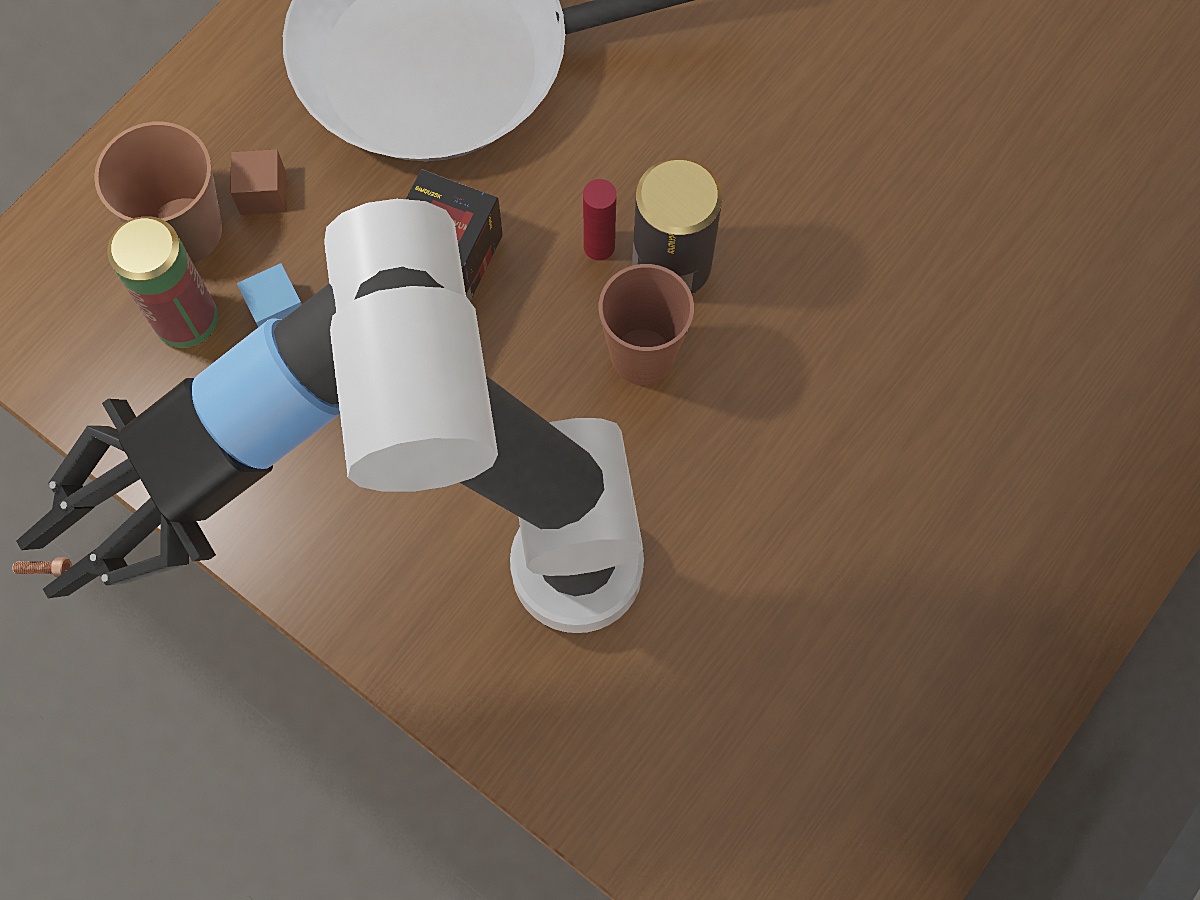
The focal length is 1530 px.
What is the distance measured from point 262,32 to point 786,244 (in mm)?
500

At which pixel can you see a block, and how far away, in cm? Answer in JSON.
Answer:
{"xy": [258, 182], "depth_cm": 126.1}

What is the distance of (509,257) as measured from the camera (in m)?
1.282

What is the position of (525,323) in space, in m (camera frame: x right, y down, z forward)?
(-0.061, -0.104, 1.262)

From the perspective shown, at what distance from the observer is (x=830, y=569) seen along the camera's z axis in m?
1.193

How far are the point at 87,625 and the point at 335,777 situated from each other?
0.352m

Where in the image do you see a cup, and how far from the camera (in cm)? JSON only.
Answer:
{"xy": [162, 182], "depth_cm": 127.1}

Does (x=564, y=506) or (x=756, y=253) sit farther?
(x=756, y=253)

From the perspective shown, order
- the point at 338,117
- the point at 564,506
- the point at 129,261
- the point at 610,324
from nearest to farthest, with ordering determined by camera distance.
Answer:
the point at 564,506, the point at 129,261, the point at 610,324, the point at 338,117

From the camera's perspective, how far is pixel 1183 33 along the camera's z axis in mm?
1359

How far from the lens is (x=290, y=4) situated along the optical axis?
131.2 centimetres

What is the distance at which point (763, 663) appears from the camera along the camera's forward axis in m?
1.168

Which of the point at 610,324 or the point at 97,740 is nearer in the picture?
the point at 610,324

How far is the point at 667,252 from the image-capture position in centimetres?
118.8

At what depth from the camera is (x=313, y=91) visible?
51.51 inches

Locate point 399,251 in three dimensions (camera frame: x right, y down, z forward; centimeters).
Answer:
(-11.3, -11.2, 86.4)

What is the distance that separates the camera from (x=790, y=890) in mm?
1112

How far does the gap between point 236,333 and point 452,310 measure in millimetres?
520

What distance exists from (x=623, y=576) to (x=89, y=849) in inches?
35.42
